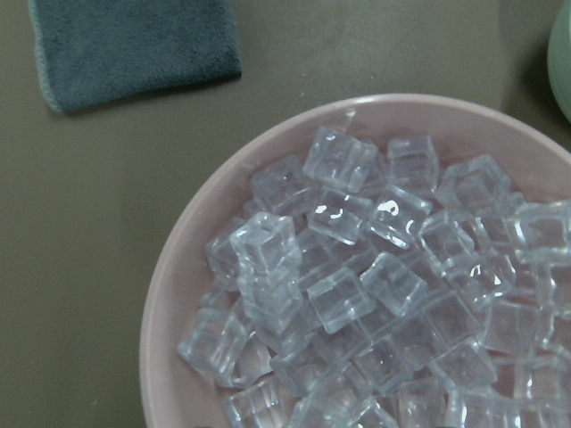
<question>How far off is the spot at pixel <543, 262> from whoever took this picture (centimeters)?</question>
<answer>18.7 centimeters.</answer>
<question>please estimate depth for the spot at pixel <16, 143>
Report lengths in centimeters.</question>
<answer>That's 26.1 centimeters.</answer>
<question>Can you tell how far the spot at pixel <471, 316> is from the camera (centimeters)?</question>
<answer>I'd say 20.0 centimeters.</answer>
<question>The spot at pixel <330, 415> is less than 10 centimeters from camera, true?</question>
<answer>no</answer>
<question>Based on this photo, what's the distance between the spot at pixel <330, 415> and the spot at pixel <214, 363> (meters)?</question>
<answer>Approximately 0.063 meters.</answer>
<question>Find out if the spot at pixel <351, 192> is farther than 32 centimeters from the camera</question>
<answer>no</answer>
